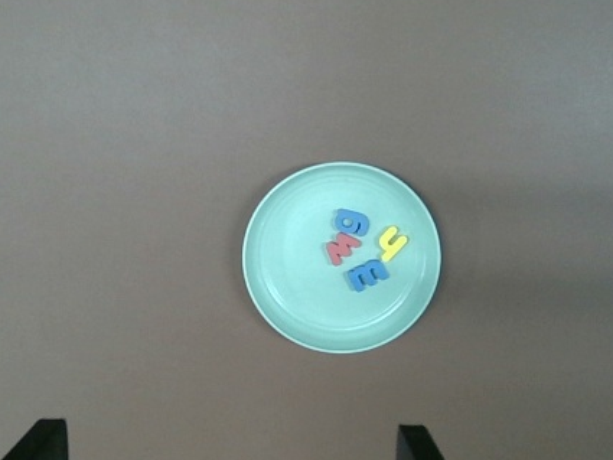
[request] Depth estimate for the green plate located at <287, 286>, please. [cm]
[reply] About 60.0 cm.
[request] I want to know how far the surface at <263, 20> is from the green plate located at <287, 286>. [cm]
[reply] About 27.2 cm.
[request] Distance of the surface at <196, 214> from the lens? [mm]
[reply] About 591 mm.
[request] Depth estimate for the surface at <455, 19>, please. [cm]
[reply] About 55.4 cm.
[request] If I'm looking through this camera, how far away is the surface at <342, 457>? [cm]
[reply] About 63.5 cm.
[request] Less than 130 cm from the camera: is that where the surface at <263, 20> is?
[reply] Yes.
